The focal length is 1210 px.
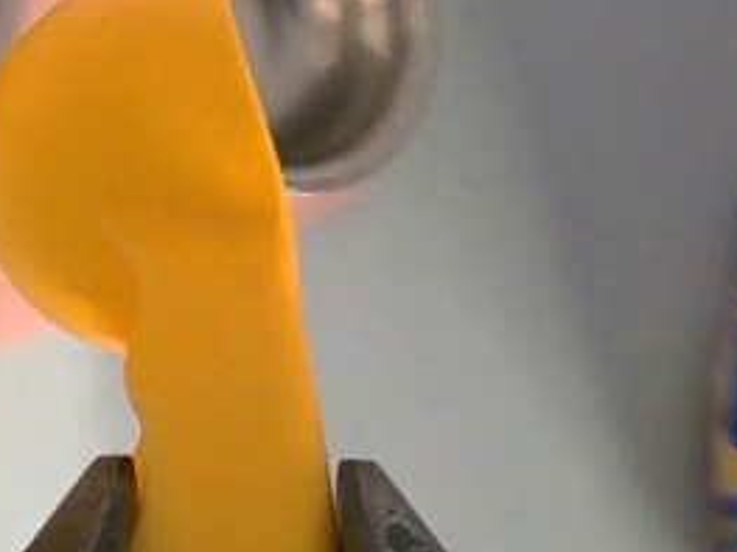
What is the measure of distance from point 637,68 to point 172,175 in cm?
44.8

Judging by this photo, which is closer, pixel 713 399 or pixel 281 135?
pixel 281 135

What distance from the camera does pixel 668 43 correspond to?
1.946ft

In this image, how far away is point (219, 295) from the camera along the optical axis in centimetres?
14.6

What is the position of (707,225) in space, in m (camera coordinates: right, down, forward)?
(0.162, -0.024, 0.600)

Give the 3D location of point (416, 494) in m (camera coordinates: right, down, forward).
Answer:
(0.017, 0.084, 0.459)

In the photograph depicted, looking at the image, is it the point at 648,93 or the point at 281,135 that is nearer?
the point at 281,135

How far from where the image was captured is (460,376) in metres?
0.482

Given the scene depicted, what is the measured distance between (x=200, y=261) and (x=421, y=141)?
13.15 inches

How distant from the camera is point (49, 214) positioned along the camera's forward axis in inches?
6.56

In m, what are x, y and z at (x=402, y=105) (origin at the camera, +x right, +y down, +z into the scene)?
(0.010, -0.056, 0.407)

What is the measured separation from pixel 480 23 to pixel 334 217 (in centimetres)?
11.8

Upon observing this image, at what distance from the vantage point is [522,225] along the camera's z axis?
51.4 centimetres

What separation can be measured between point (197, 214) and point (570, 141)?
0.400 m

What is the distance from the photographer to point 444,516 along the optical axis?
46.8cm

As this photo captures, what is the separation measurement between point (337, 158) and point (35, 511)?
145 millimetres

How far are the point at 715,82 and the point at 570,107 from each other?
0.114 m

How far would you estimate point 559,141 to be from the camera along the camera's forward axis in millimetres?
533

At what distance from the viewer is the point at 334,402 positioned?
43.8 centimetres

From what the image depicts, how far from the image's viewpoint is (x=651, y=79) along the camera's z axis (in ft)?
1.909
